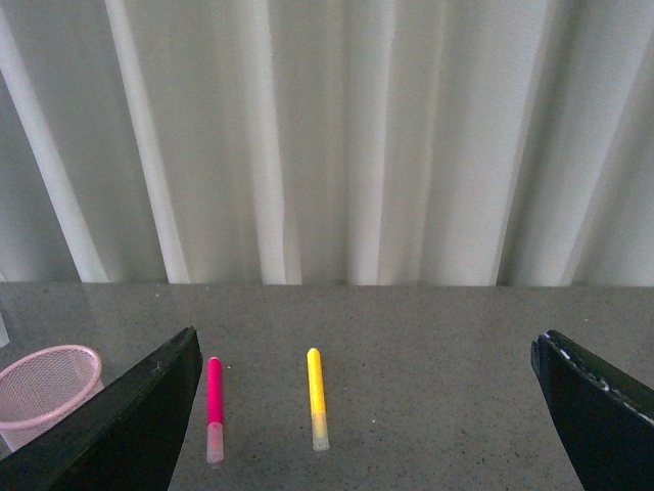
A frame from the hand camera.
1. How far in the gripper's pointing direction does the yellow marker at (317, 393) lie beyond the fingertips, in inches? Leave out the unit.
9.2
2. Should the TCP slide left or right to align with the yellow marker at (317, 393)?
left
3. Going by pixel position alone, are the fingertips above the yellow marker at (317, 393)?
yes
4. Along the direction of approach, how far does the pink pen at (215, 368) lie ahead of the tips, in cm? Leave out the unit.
27.3
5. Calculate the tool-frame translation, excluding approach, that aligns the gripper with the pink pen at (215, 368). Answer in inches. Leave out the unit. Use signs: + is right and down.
(-5.6, 11.6)
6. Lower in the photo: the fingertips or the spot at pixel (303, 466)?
the spot at pixel (303, 466)
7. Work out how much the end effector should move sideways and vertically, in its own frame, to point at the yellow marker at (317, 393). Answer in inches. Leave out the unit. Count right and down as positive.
(-0.8, 11.5)
